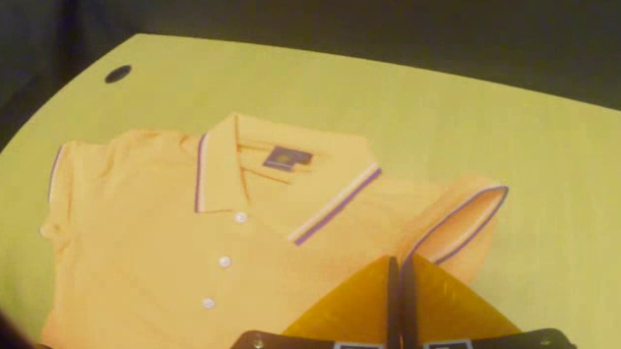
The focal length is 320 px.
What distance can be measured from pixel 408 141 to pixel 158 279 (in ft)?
0.888

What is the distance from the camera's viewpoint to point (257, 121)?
0.329m

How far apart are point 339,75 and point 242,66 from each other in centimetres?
14.9

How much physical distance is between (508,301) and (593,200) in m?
0.148

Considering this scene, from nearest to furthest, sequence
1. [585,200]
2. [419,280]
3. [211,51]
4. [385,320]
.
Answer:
[385,320]
[419,280]
[585,200]
[211,51]

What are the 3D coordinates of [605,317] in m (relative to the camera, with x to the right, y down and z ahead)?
(0.201, 0.142, 0.136)

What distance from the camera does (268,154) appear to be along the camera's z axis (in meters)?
0.297

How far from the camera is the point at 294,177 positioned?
0.274 meters

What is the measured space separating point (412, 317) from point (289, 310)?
117 mm

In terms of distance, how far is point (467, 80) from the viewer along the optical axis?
35.4 cm

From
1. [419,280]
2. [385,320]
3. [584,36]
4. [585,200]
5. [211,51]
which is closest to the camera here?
[385,320]

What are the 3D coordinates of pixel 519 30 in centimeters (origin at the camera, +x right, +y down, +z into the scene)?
(24.0, -19.0, 27.5)

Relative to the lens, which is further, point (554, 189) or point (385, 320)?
point (554, 189)

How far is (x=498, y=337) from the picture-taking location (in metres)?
0.068

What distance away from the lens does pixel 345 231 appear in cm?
23.0

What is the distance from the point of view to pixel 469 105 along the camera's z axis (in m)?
0.321

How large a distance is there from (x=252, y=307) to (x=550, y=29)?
1.425 feet

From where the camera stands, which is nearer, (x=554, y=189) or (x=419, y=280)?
(x=419, y=280)

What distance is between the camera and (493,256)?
20.2cm

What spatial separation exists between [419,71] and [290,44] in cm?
20.5

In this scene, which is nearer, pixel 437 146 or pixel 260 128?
pixel 437 146

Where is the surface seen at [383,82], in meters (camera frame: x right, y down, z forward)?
(0.089, -0.131, 0.370)

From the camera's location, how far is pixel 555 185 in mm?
229
